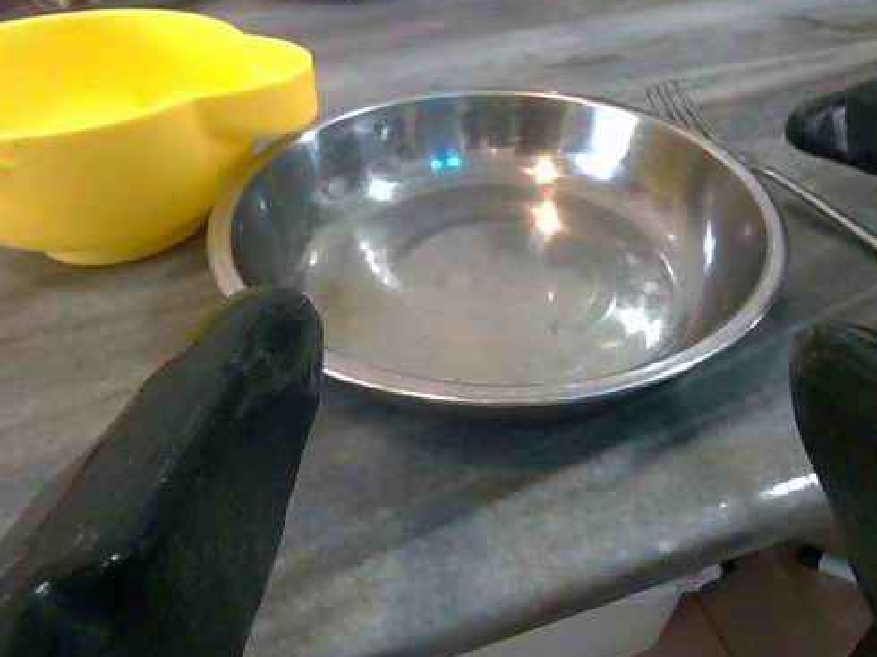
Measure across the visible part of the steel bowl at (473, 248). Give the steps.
Actual size ≈ 15.2 cm
Endpoints: (212, 236), (784, 263)
Size in the image = √((784 − 212)² + (263 − 236)²) = 573 px
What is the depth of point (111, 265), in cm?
22.9
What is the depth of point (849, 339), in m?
0.091
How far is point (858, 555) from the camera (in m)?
0.085
